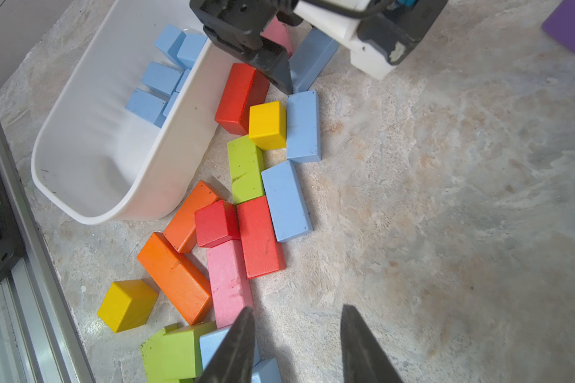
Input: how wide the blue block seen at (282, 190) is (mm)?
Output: Maybe 31 mm.
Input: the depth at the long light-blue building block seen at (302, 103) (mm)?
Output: Estimated at 230 mm.
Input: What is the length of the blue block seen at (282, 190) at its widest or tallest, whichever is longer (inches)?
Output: Around 2.4 in, longest side.
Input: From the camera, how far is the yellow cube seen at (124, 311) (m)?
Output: It's roughly 0.212 m from the lens.
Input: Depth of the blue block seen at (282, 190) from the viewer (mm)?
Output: Depth: 213 mm.
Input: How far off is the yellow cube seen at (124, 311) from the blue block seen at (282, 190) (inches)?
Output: I'd say 6.6 in.
